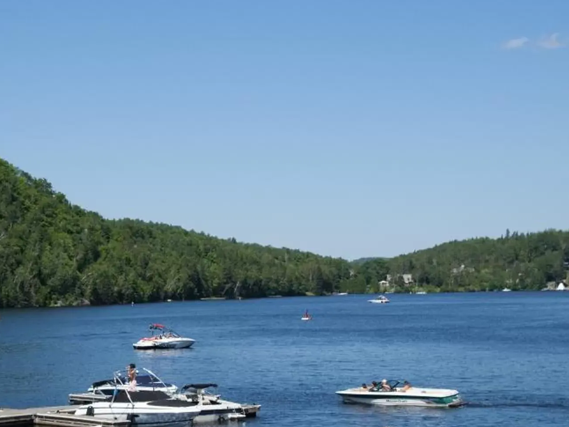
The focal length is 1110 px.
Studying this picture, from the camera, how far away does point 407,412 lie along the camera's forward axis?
191 ft

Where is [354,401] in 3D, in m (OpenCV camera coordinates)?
(3.96, 10.69, 62.80)

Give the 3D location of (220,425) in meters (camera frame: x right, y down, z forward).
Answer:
(-3.11, 10.32, 53.39)

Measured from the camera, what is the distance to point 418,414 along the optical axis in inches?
2261

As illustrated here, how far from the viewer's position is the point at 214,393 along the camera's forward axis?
224 feet

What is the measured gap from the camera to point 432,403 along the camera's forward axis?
6036cm

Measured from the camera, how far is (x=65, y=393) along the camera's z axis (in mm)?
70794

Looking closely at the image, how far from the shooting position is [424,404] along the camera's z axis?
60.5 m

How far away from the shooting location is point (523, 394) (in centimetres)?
6658

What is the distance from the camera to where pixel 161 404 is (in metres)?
53.4

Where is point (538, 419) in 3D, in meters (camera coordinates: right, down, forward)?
(12.45, 10.12, 54.79)

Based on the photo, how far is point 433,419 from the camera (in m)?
55.4
